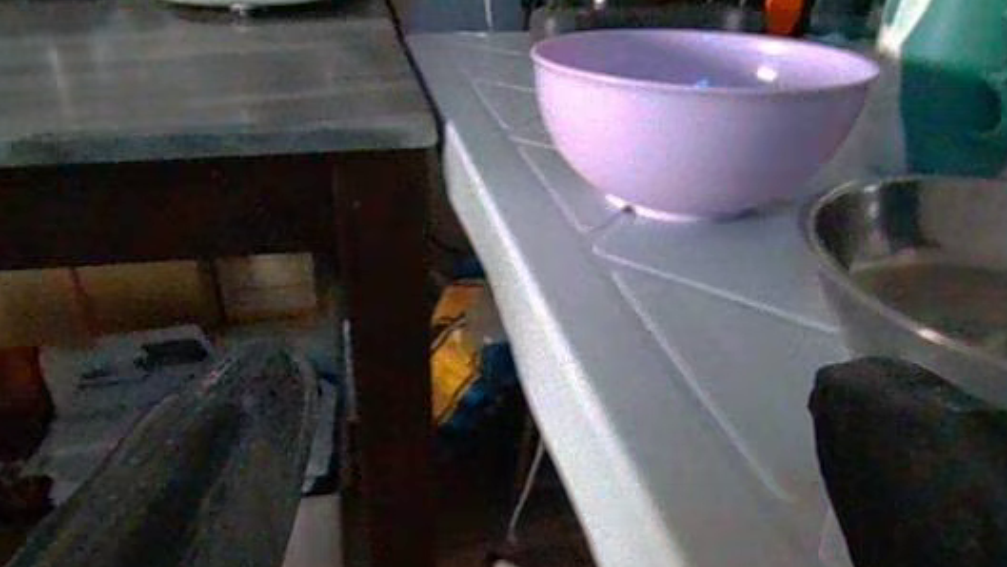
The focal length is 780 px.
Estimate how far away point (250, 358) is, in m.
0.090
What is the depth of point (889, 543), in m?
0.081
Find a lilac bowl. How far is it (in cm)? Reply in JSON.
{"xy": [688, 122], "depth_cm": 27.3}
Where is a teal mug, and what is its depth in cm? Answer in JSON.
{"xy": [975, 33], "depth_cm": 32.9}
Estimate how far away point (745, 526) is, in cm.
17.3
